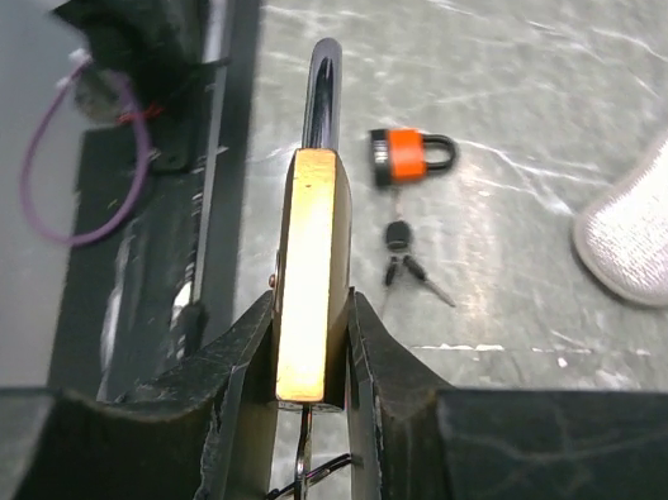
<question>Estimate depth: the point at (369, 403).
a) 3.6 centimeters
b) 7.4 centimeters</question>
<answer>b</answer>
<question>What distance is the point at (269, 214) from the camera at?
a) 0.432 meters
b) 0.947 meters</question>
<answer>a</answer>
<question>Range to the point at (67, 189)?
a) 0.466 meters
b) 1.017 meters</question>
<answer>a</answer>
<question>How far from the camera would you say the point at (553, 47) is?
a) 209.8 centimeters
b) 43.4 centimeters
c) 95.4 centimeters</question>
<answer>b</answer>
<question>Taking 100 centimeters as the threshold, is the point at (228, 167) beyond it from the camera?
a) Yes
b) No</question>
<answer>b</answer>
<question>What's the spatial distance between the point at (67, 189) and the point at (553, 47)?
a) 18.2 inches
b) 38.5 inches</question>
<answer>a</answer>
